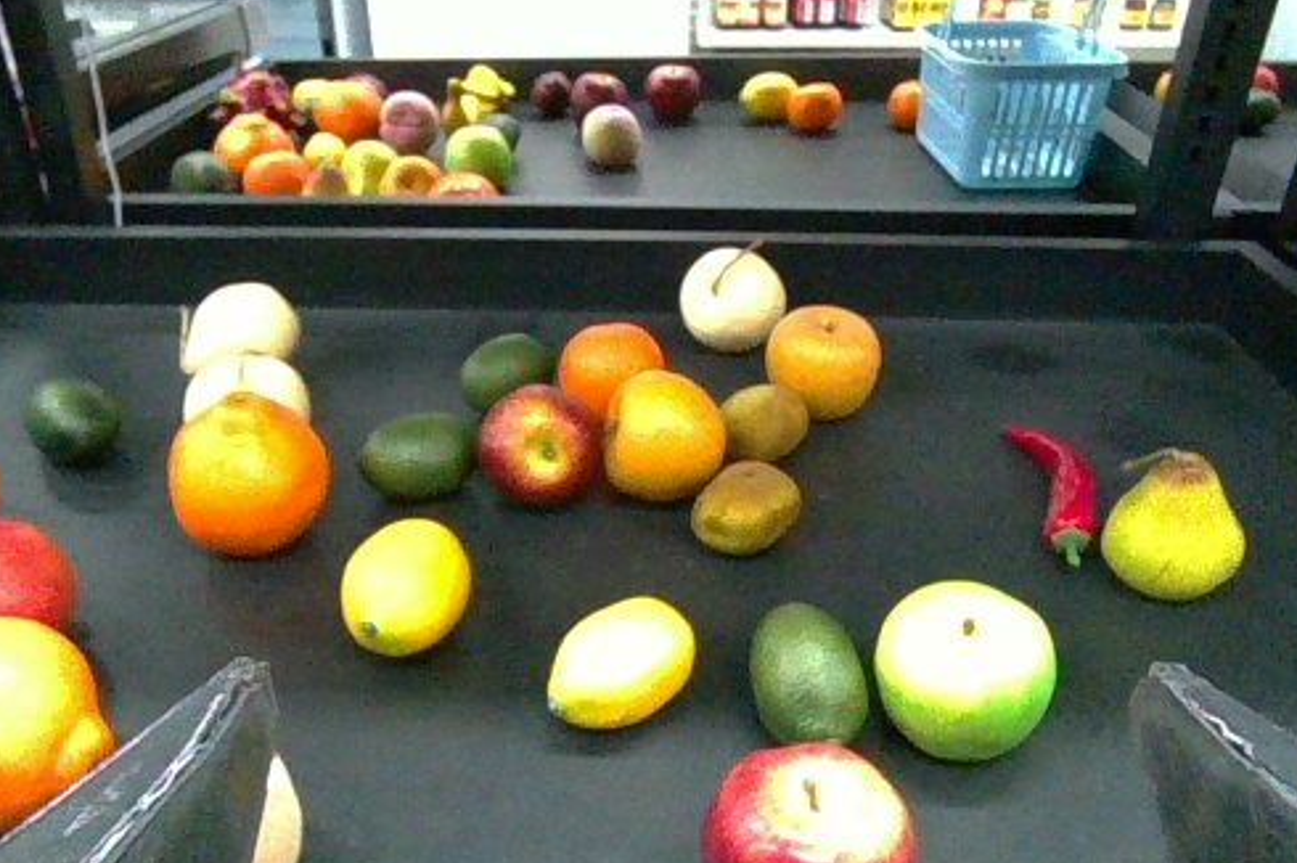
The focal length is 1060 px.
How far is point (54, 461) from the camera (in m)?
0.77
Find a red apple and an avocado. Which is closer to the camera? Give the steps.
Red apple: pixel (805, 845), depth ≈ 40.4 cm
Avocado: pixel (805, 673), depth ≈ 52.4 cm
Depths: 40.4 < 52.4
Answer: red apple
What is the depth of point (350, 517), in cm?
71.4
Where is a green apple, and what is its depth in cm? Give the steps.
Pixel: (962, 668)
Endpoints: (879, 629), (1047, 713)
Size in the image = sqrt((1047 - 879)^2 + (713 - 629)^2) = 188 px
Real size ≈ 8.8 cm
Depth = focal length * real size / size in the image = 1060 * 8.8 / 188 = 49.6 cm
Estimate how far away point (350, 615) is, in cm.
57.8
